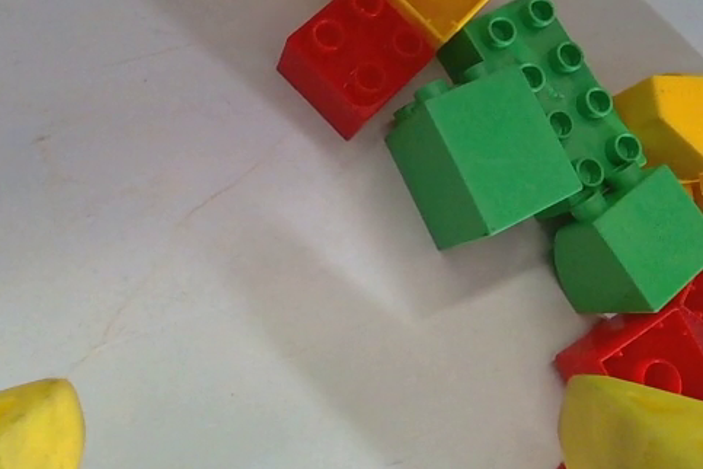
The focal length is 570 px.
Q: With image rows numbered from the top starting at zero, is the row number of the smooth-faced green cube at pixel <479, 150> larger than that of the flat green studded brick at pixel <558, 79>?
A: Yes
Q: For a vector drawn from the smooth-faced green cube at pixel <479, 150> to the red brick at pixel <354, 58> in image coordinates, does its horizontal component point right or left?
A: Left
Q: To line up the gripper with the smooth-faced green cube at pixel <479, 150>, which way, left or right, should the gripper be moved in the camera's view?
A: Right
Q: Which sideways nudge to the red brick at pixel <354, 58> is the risky one with the flat green studded brick at pixel <558, 79> nearby, right or left from the camera's view?
A: Right
